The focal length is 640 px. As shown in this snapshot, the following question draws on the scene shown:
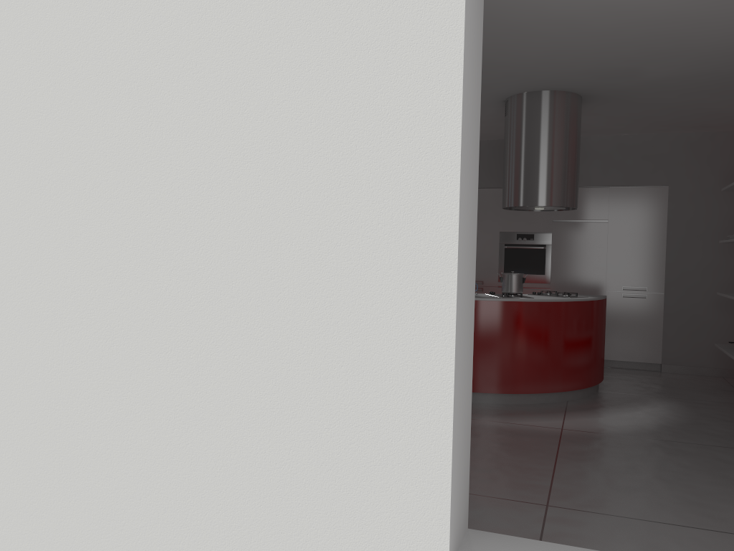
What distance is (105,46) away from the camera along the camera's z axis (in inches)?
88.9

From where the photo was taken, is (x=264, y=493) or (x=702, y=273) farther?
(x=702, y=273)

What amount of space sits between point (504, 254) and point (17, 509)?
19.6 ft

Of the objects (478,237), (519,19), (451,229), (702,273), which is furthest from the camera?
(478,237)

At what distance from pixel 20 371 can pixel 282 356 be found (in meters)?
1.12

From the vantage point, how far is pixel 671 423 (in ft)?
15.7

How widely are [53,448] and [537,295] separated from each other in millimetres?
4340

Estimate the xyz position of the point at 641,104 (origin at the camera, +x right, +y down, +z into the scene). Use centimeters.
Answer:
(244, -151, 563)

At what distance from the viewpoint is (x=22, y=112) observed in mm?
2396

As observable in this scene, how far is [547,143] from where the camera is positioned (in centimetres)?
525

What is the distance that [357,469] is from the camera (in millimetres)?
1972

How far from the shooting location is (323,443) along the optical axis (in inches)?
79.1

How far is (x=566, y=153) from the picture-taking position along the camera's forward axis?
5280mm

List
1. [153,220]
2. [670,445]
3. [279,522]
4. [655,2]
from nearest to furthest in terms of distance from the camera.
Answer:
1. [279,522]
2. [153,220]
3. [655,2]
4. [670,445]

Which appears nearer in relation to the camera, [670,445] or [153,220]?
[153,220]

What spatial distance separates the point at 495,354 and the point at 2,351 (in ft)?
12.3

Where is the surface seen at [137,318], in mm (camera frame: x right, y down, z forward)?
(-810, 153, 2240)

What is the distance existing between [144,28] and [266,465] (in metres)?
1.54

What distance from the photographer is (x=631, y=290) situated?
7.05 m

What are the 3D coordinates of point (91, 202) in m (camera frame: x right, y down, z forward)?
(-1.00, -0.26, 2.30)

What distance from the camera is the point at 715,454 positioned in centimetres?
405

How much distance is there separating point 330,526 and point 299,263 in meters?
0.84

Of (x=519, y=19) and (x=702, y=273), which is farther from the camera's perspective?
(x=702, y=273)
